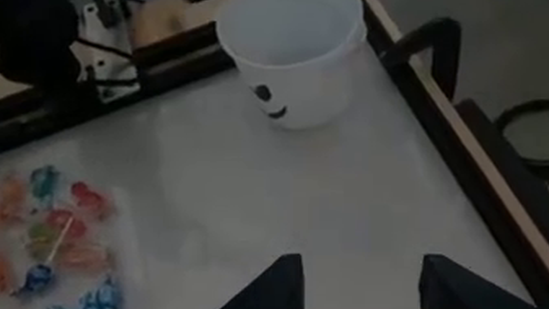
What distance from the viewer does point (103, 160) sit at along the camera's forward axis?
24.77 inches

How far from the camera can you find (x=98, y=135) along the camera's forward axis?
653mm

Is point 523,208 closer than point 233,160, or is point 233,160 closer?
point 523,208

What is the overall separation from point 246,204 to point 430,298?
1.531 feet

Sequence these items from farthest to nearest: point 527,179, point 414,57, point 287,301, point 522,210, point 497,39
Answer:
point 497,39 > point 527,179 > point 414,57 > point 522,210 > point 287,301

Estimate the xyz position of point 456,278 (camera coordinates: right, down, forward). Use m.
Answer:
(0.032, 0.022, 0.089)

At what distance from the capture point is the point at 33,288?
536mm

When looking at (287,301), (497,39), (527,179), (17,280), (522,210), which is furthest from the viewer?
(497,39)

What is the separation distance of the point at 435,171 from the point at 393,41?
0.591ft

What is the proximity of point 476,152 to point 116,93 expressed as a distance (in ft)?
1.391

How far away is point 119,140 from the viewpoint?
0.642 metres

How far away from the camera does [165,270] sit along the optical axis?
20.93 inches

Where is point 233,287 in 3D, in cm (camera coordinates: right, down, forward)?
(-3.8, 12.8, 50.7)

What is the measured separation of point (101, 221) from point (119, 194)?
36 mm

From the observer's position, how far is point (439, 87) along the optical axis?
25.93 inches

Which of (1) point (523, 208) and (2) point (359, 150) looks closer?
(1) point (523, 208)

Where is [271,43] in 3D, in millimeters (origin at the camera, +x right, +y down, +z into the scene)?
(-2, -125, 606)

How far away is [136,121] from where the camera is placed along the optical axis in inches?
25.75

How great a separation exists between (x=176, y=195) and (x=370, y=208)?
208 mm

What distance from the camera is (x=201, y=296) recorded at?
0.508m

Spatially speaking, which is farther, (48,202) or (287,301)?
(48,202)

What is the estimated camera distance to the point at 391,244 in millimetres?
501

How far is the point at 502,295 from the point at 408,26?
1.874 meters
